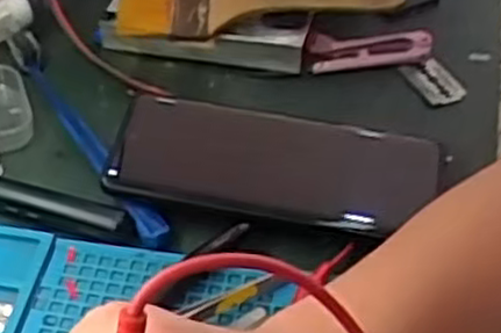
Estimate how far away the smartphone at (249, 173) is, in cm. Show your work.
Edge pixels: (116, 141), (437, 192)
Physical size parallel to the image plane ≈ 16.6 cm
Size in the image = √((437 - 116)² + (192 - 141)²) = 325 px
Focal length ≈ 860 px
Depth = focal length × physical size / size in the image = 860 × 16.6 / 325 = 43.9 cm
